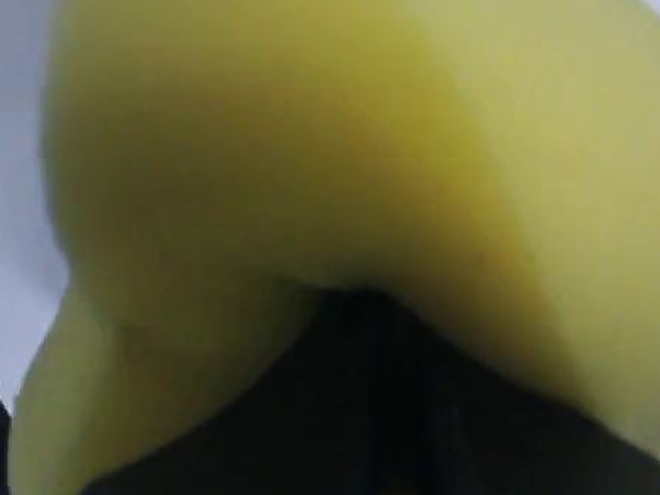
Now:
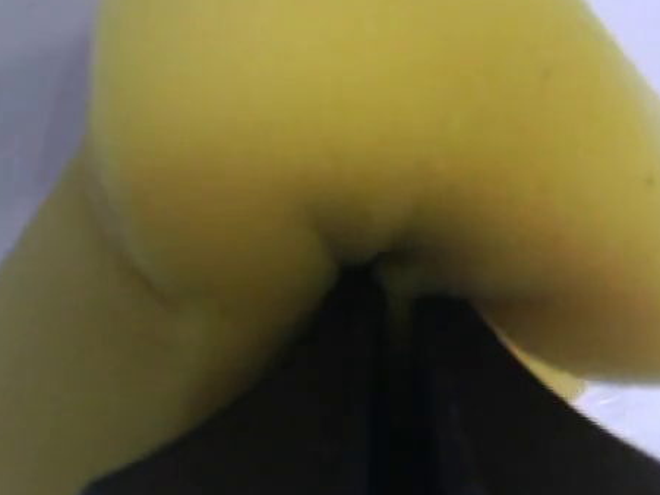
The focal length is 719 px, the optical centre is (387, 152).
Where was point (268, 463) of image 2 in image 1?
on the gripper
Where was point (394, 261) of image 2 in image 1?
moved
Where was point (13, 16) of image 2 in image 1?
out of view
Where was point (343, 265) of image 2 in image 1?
moved
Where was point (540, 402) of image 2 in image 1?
on the gripper
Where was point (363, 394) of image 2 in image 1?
on the gripper
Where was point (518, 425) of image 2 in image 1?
on the gripper
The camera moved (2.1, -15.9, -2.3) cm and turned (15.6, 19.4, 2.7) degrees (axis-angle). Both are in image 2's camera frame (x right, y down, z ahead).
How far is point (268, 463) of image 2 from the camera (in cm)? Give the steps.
Same point in image 1: it moves with the camera, so can't triangulate
Estimated depth ≈ 6.0 cm
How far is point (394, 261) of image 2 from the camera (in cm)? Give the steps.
Same point in image 1: it moved, so can't triangulate
Estimated depth ≈ 11.6 cm
